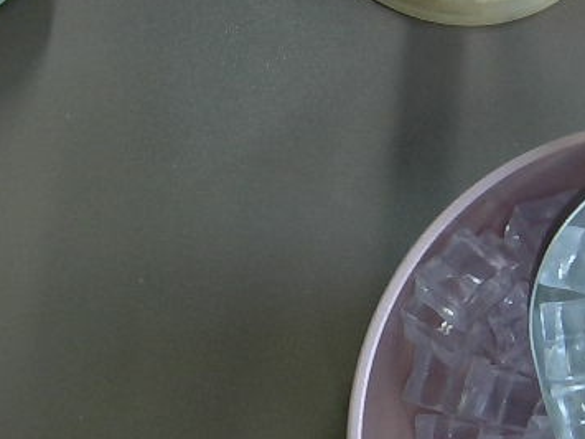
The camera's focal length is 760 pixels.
Report the depth value at the surface at (267, 264). (Unit: cm) Digits only.
Answer: 32.0
Report the depth value at the surface at (338, 268). (Unit: cm) Digits only.
Answer: 32.3
Report the depth value at the surface at (251, 160). (Unit: cm) Digits only.
Answer: 33.1
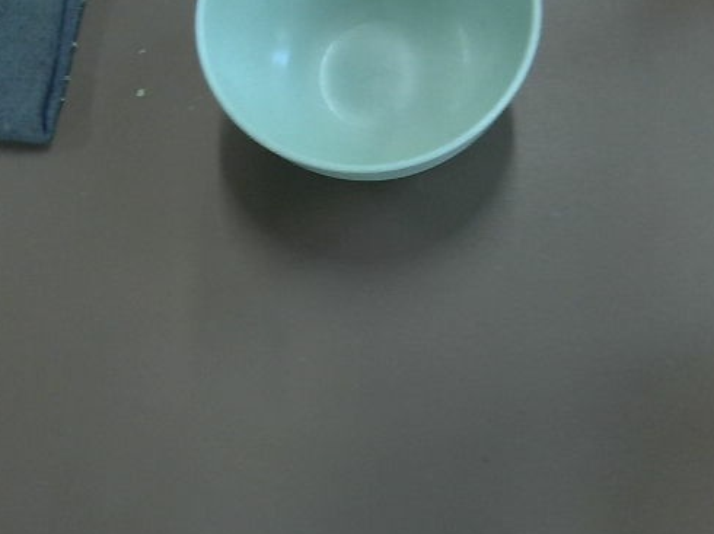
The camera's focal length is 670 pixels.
Report the depth value at the surface at (214, 396). (Unit: cm) Digits only.
Answer: 29.8
Report the depth value at the surface at (316, 504). (Unit: cm) Digits only.
Answer: 28.3
Report the depth value at the surface at (67, 2). (Unit: cm) Digits only.
Answer: 33.7
